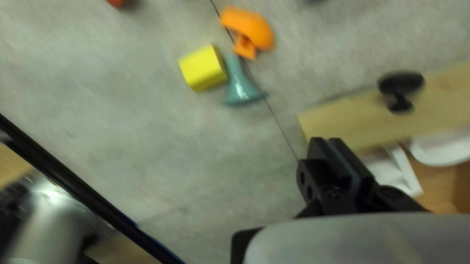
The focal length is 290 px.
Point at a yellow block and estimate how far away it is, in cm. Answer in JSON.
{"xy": [202, 66], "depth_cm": 30.5}
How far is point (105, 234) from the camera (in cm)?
54.2
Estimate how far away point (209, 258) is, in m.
0.604
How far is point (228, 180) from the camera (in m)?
0.461
